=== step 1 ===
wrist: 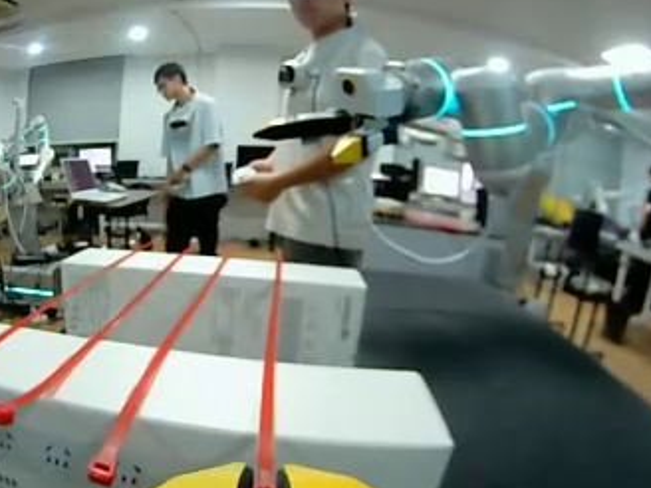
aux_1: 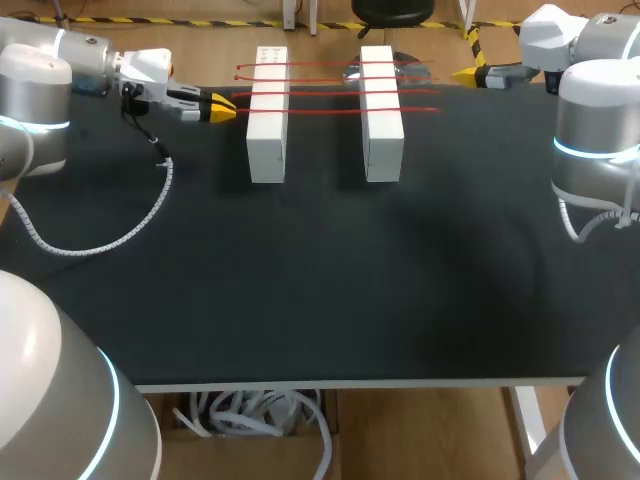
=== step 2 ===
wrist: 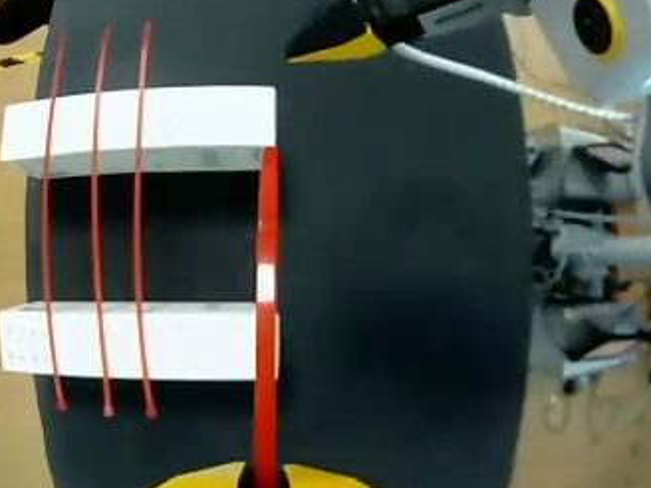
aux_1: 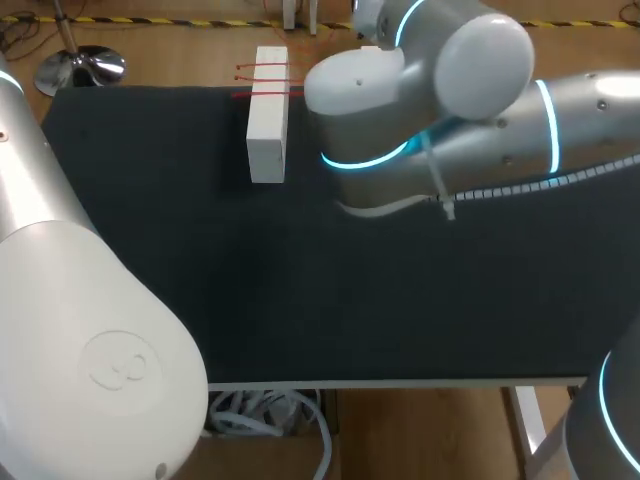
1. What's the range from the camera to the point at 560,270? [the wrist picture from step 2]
roughly 1.22 m
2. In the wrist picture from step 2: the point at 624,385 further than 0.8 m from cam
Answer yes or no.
yes
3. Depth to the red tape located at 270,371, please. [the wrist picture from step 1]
roughly 0.18 m
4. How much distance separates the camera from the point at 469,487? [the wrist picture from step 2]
roughly 0.54 m
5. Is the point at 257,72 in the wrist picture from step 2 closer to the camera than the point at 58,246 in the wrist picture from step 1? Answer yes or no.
yes
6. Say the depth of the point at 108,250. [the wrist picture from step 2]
roughly 0.45 m
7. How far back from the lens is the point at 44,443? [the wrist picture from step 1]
roughly 0.13 m
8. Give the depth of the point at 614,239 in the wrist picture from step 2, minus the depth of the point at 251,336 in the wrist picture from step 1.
0.79 m
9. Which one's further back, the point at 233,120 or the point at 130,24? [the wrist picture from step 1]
the point at 233,120
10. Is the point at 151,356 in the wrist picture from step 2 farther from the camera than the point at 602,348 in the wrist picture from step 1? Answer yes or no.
no
